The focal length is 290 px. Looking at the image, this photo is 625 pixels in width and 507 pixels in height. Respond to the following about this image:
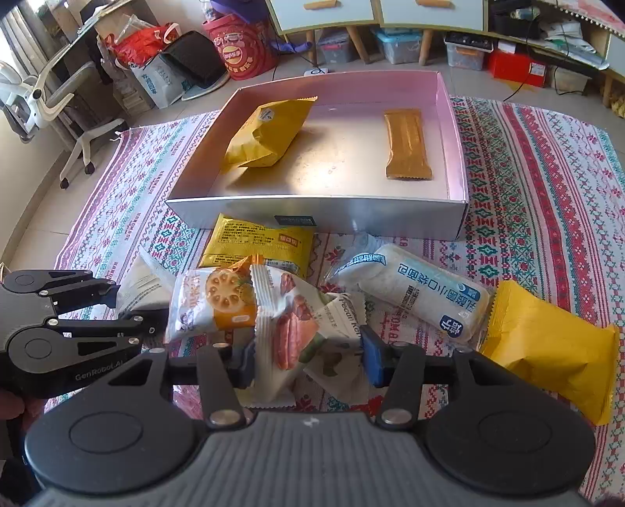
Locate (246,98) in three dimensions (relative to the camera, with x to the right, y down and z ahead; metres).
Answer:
(-0.083, -0.218, 0.329)

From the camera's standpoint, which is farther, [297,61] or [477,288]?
[297,61]

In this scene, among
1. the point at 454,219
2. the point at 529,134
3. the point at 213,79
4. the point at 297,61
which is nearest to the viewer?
the point at 454,219

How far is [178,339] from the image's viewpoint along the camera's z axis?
0.532 feet

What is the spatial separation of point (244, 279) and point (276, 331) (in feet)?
0.178

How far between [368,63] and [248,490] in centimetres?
127.3

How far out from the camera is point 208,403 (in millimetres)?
60

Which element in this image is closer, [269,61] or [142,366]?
[142,366]

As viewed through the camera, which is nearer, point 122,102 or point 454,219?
point 454,219

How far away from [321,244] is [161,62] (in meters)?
1.459

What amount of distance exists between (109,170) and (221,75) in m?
1.097

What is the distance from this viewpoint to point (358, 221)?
21.0 centimetres

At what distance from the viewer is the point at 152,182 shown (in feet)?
1.142

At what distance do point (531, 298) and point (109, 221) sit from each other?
47.7 centimetres

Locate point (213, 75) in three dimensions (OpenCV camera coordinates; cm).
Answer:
(-47.2, -93.2, 115.0)

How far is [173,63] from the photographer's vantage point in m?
1.014

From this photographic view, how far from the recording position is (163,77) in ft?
3.628

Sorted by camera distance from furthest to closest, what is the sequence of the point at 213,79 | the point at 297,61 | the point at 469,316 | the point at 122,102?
the point at 122,102, the point at 213,79, the point at 297,61, the point at 469,316

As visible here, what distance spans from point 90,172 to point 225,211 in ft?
5.078

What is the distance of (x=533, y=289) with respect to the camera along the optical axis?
169 mm

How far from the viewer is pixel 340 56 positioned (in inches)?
37.82

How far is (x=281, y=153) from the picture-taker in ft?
0.921

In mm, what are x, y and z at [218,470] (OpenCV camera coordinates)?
(-16, 36, 40)
